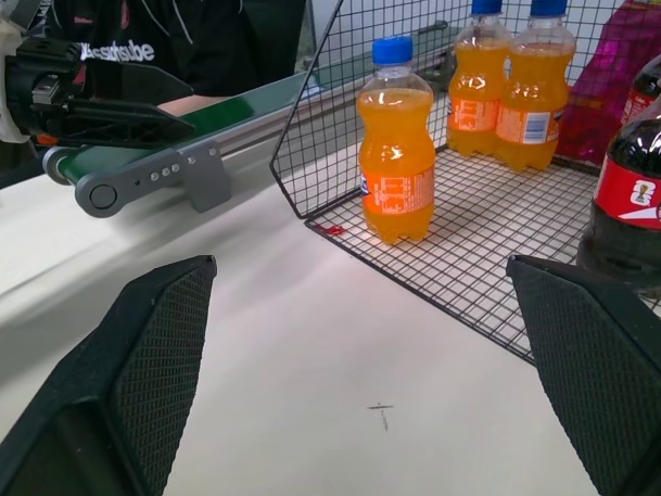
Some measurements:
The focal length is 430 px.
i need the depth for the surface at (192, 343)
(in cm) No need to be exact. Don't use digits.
Eight centimetres.
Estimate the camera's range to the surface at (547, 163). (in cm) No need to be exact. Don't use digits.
Forty-four centimetres.
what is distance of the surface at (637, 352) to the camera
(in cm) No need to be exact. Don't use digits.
Six centimetres.
